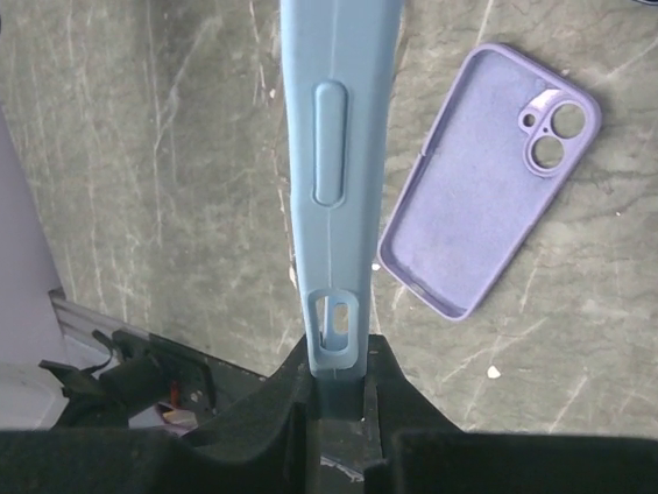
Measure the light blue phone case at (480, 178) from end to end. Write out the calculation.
Real span ≈ 15.5 cm
Edge pixels: (413, 292), (546, 70)
Span in the image = sqrt((546 - 413)^2 + (292 - 70)^2) = 259 px
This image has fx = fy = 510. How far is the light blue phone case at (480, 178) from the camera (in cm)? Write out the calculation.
Depth = focal length * real span / span in the image = 510 * 15.5 / 259 = 30.5 cm
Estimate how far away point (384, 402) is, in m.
0.091
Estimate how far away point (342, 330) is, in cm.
9.9
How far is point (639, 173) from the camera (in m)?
0.237
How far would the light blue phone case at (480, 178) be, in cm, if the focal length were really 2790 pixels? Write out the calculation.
Depth = focal length * real span / span in the image = 2790 * 15.5 / 259 = 167.0 cm
